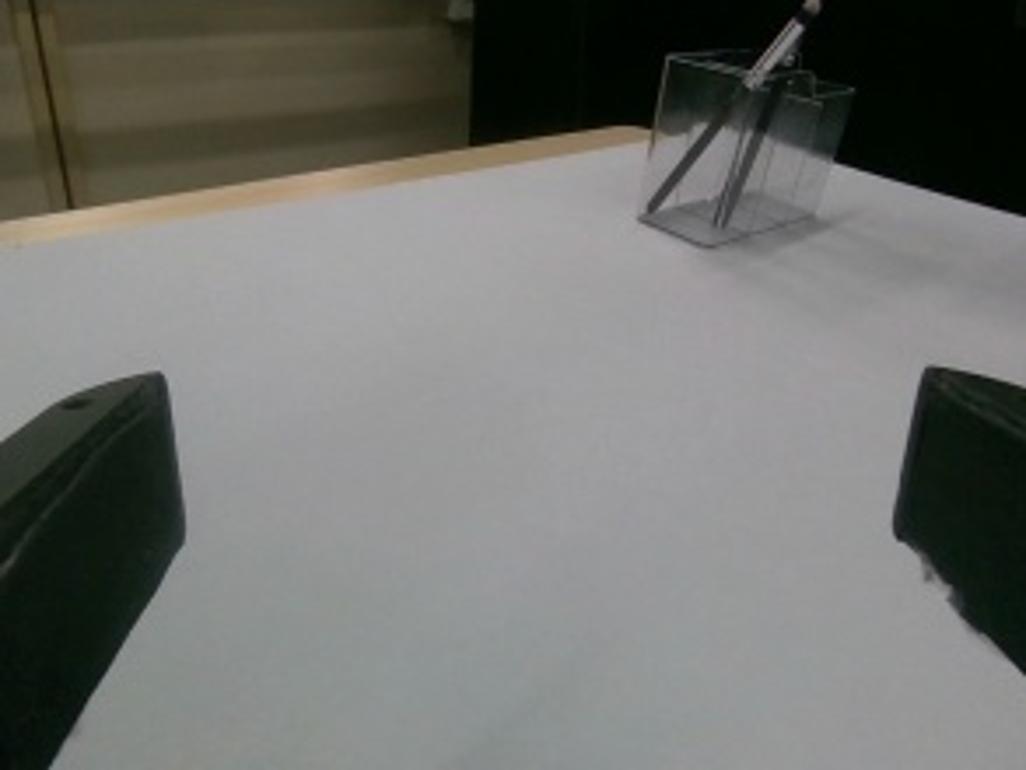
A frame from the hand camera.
To grasp the holder at [744, 148], what opening width is needed? Report lengths in cm.
Answer:
My estimate is 9.1 centimetres.
Camera distance of the holder at [744, 148]? Report lengths in cm.
Answer:
Estimated at 42.8 centimetres.
